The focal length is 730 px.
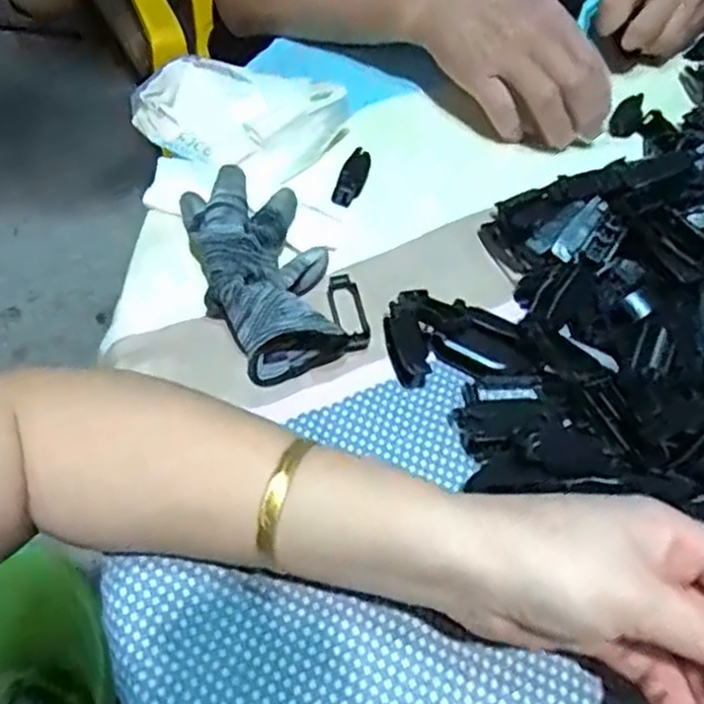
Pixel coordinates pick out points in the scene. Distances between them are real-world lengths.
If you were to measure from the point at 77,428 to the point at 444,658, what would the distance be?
0.613 ft

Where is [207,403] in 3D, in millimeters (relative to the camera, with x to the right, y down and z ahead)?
(-66, 23, 330)

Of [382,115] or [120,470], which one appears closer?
[120,470]

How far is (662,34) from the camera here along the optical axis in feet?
2.004

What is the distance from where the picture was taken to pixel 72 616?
0.918m

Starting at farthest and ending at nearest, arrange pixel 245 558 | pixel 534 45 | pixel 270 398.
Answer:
pixel 534 45 → pixel 270 398 → pixel 245 558

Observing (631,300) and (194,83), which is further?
(194,83)

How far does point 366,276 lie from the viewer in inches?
17.58

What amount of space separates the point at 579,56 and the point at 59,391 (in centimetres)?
41.3

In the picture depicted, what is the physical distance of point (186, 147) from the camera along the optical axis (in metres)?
0.512

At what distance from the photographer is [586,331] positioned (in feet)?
1.390

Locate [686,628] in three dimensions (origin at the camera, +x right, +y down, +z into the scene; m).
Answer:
(0.105, 0.087, 0.259)

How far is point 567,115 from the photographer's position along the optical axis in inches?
20.95

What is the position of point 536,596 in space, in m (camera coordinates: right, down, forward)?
(0.060, 0.080, 0.262)

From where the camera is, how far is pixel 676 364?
402 mm

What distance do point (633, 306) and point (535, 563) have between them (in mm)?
196

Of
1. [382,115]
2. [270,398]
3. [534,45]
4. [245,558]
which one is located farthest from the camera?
[382,115]

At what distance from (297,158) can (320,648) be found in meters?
0.324

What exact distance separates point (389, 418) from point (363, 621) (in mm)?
105

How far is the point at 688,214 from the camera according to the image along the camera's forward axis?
44.2 centimetres

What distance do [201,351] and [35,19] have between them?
8.439 ft

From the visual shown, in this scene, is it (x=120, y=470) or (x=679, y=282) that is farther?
(x=679, y=282)

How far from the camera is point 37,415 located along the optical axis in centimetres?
32.4
